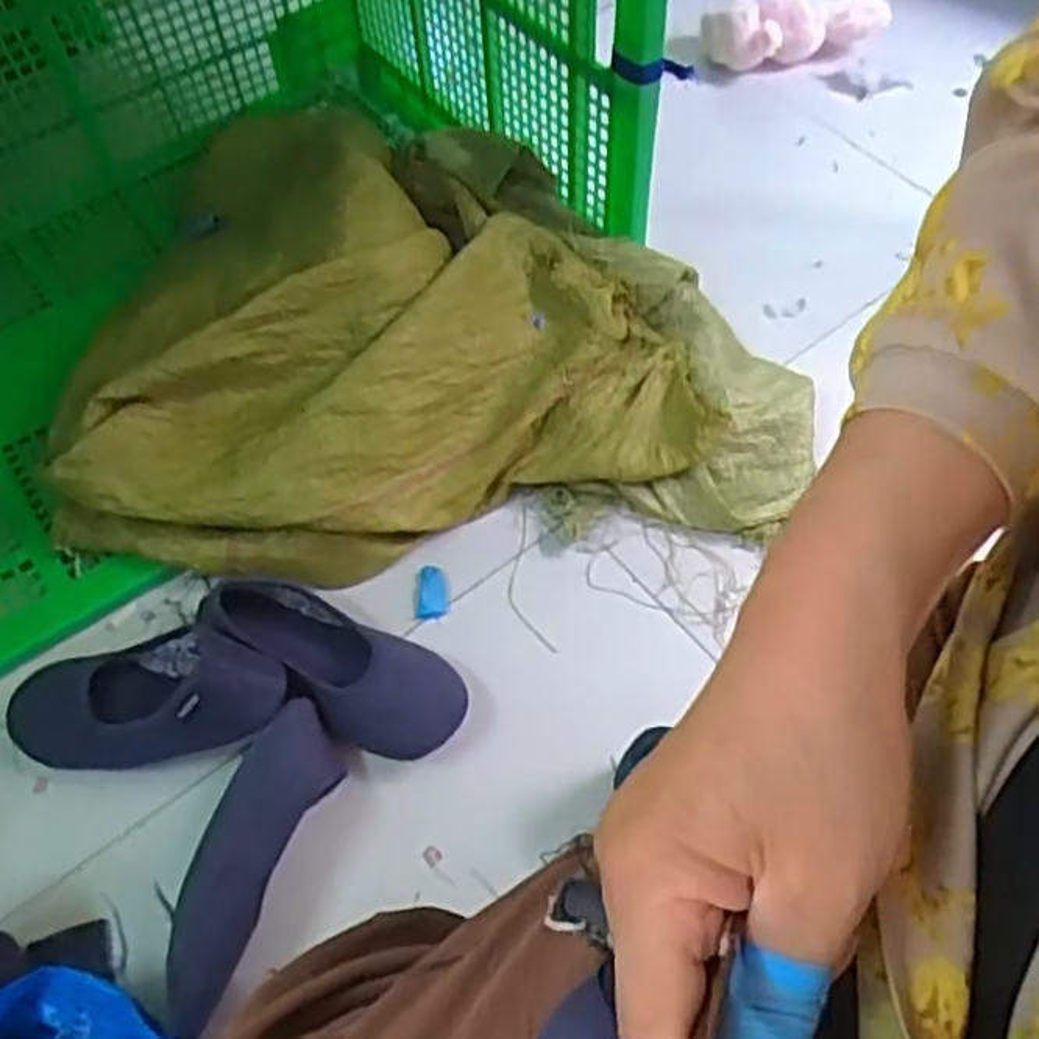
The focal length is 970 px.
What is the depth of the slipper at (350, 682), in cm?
82.6
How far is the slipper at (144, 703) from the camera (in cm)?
80.4
